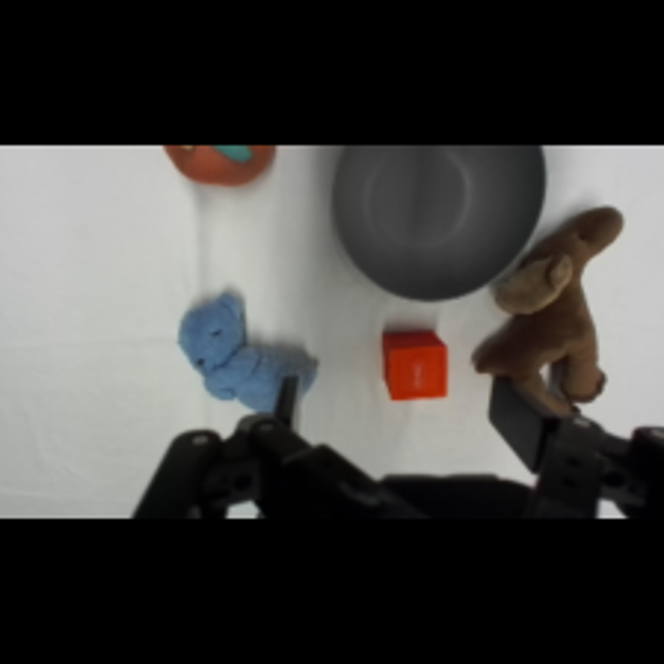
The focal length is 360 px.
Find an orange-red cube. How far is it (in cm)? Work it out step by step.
Location: (413, 363)
Edges: (383, 364), (446, 364)
Size in pixels = 446 - 383 = 63 px
Actual size ≈ 6.2 cm
Depth = focal length * actual size / size in pixels = 360 * 6.2 / 63 = 35.4 cm
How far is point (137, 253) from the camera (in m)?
0.377
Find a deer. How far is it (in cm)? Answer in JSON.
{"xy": [552, 318], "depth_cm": 34.2}
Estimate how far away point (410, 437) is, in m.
0.439
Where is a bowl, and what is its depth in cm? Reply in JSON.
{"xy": [437, 211], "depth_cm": 35.9}
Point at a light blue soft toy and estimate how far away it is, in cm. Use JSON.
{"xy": [235, 351], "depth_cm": 37.1}
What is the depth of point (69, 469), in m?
0.458
